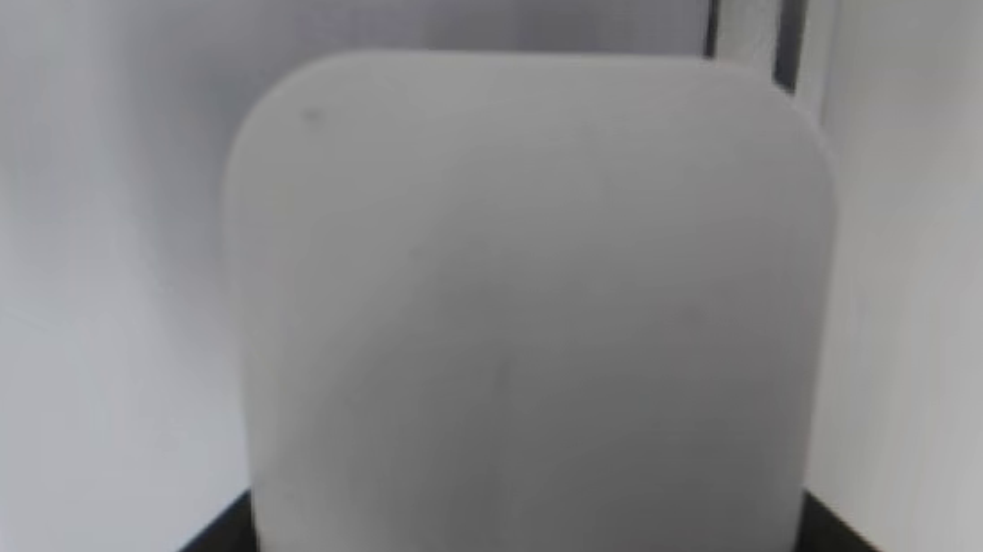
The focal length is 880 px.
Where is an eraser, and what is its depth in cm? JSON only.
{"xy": [524, 404], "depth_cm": 9.4}
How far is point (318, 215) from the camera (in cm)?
8.8
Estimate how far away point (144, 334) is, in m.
0.145
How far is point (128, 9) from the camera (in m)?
0.123
